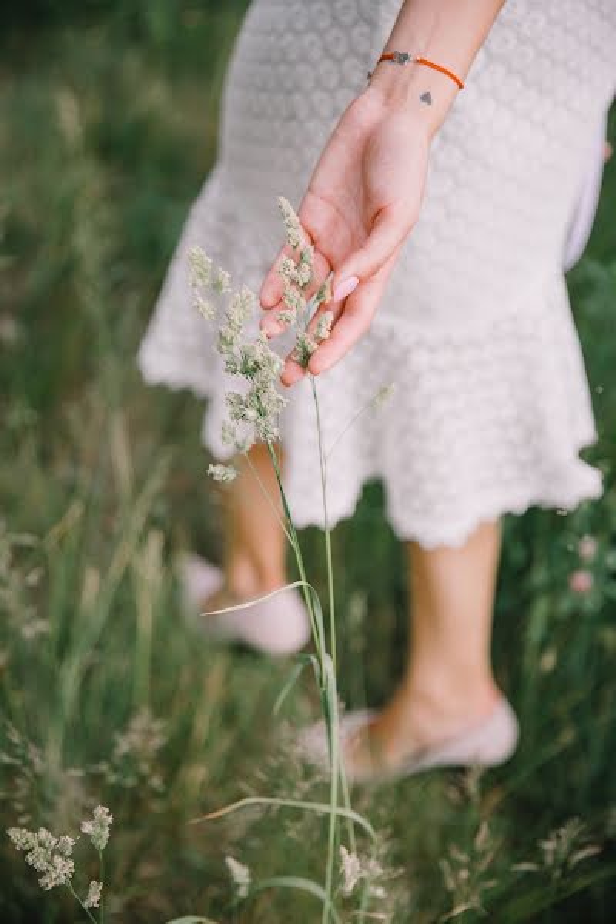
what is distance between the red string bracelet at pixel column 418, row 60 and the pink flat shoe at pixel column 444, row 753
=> 62.7 centimeters
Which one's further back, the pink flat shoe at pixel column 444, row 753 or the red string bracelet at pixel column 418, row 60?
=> the pink flat shoe
